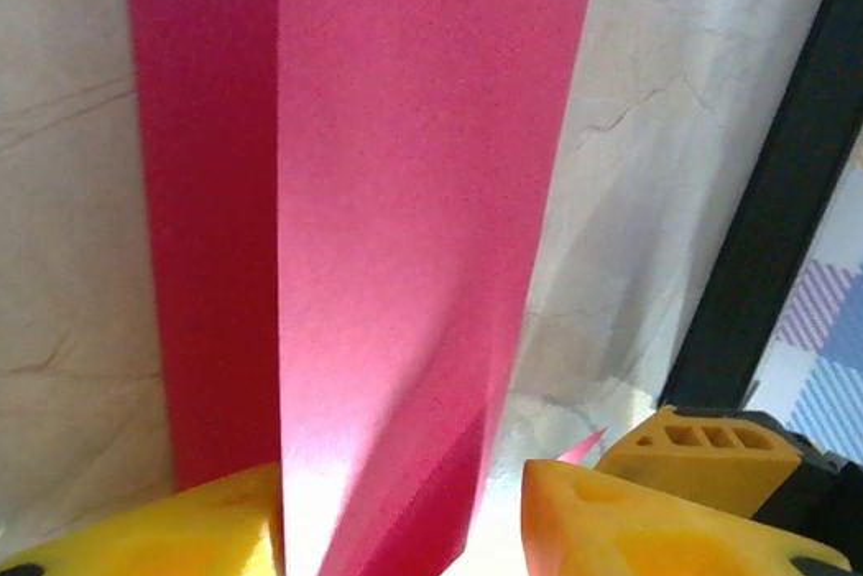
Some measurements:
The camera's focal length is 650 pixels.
- pre-approach gripper alignment for the paper at <400, 74> (m): 0.002 to the left, 0.058 up
- distance from camera to the paper at <400, 74> (m): 0.074
